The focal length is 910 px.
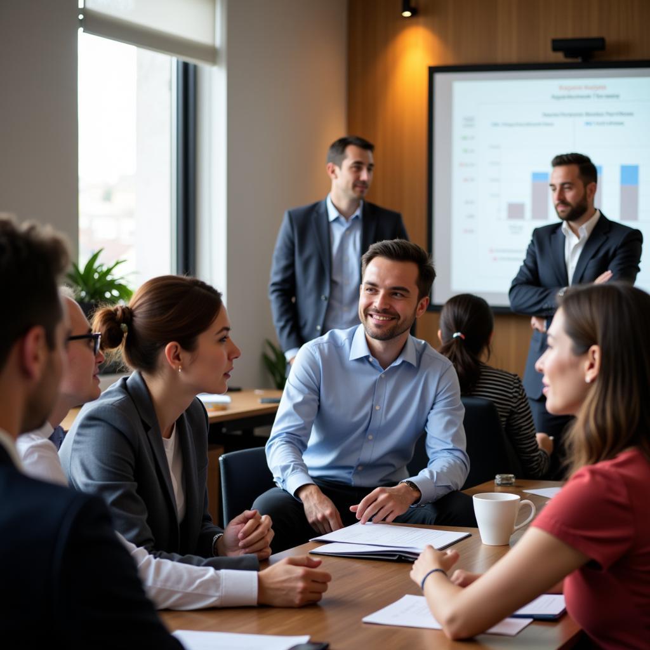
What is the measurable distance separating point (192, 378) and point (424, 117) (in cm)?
471

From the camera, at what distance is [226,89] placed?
18.0 ft

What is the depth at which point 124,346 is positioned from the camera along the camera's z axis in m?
2.15

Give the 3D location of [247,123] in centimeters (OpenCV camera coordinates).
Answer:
(-48, -126, 570)

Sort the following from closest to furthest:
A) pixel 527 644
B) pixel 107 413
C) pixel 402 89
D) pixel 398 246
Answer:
pixel 527 644 → pixel 107 413 → pixel 398 246 → pixel 402 89

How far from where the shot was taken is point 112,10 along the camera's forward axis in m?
4.68

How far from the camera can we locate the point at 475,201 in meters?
6.24

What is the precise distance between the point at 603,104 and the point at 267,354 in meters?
2.74

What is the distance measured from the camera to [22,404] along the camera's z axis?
3.35ft

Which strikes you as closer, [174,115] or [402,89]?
[174,115]

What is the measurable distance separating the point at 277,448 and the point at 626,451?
1.45 metres

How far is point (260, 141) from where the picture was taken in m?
5.83

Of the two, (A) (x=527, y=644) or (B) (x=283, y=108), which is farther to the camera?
(B) (x=283, y=108)

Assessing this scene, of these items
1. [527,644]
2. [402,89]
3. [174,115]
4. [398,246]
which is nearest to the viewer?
[527,644]

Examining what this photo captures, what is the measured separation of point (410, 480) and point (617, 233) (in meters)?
2.47

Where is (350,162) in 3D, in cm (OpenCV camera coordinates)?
(14, -88, 492)

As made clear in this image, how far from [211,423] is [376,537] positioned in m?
2.12

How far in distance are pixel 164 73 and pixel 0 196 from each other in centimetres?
172

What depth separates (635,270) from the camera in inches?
176

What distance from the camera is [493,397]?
340 cm

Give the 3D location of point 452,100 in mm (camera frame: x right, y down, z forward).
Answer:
(870, -1534, 6246)

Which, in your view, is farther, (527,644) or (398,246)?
(398,246)

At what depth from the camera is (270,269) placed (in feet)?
19.6
